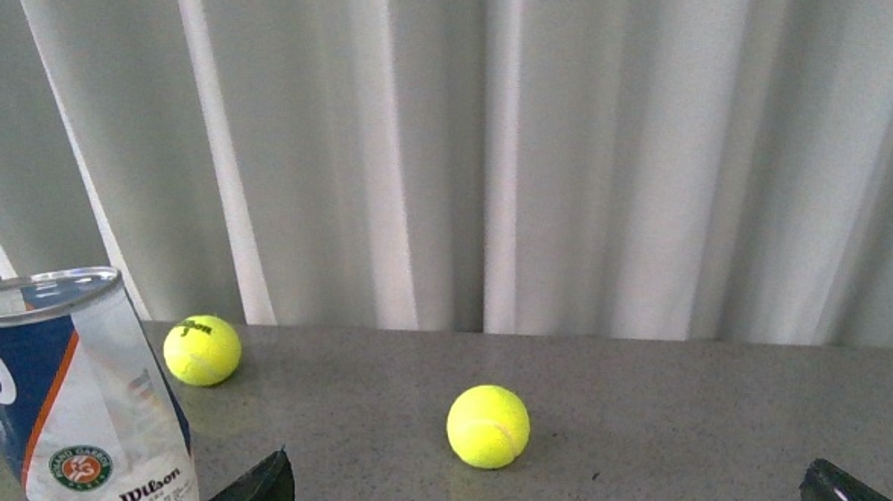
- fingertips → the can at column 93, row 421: 10.6 inches
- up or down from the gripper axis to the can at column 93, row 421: down
